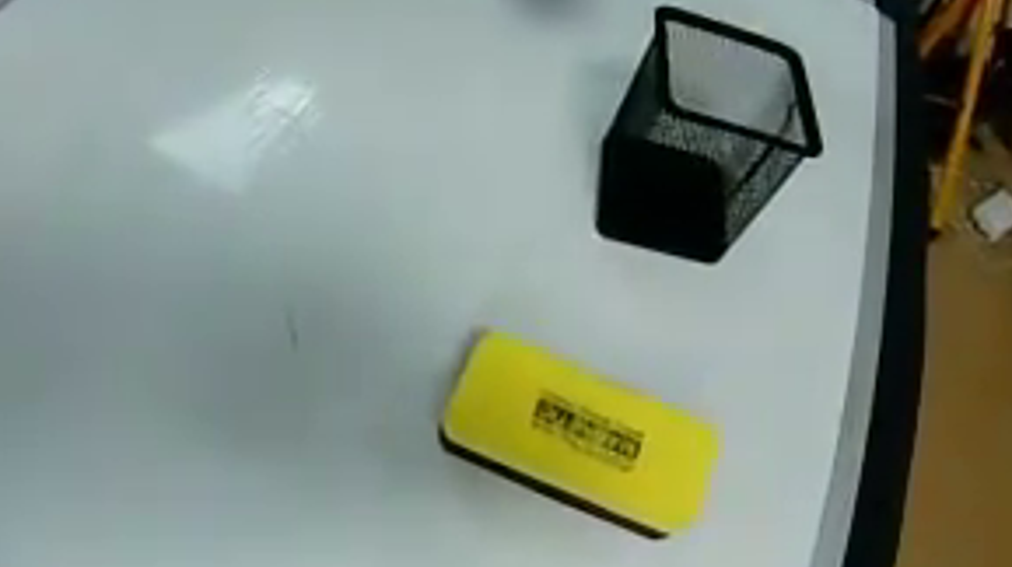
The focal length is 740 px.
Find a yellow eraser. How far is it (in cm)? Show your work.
Position in the image: (530, 414)
Opposite edges: (460, 384), (707, 492)
Size in pixels = √((707 − 460)² + (492 − 384)²) = 270 px
Physical size ≈ 11.0 cm
Depth = focal length × physical size / size in pixels = 740 × 11.0 / 270 = 30.1 cm
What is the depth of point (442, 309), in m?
0.333
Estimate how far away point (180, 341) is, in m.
0.297
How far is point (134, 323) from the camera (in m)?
0.296
